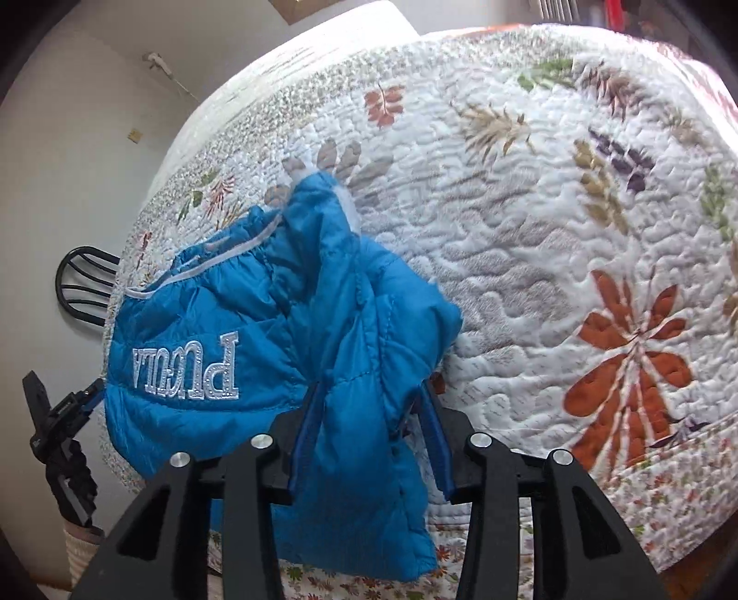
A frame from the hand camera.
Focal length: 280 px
[INFO] nearest to cam (pixel (161, 431)|pixel (532, 244)): pixel (532, 244)
[INFO] pixel (304, 246) range from camera (inches): 6.6
[INFO] pixel (335, 525) distance from lens (inches): 4.7
[INFO] measured depth of pixel (217, 383) (inches): 7.2
[INFO] pixel (584, 167) camera depth (inches): 6.4
[INFO] pixel (525, 353) distance from viewpoint (inches): 6.0
